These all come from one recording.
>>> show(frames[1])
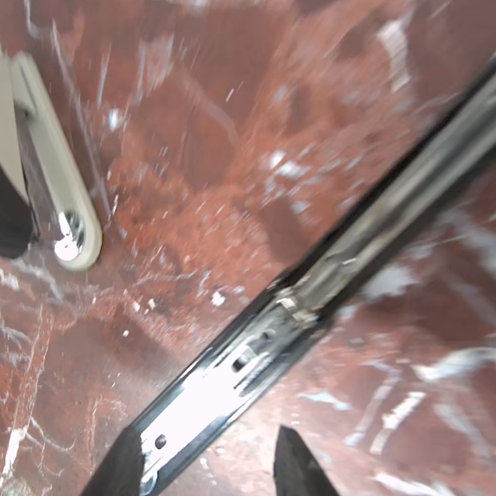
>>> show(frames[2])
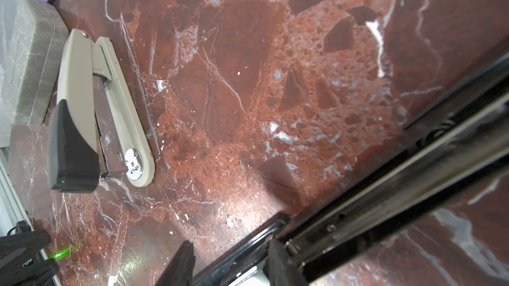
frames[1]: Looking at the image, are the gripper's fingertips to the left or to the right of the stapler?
Right
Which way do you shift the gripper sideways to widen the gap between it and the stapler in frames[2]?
Right
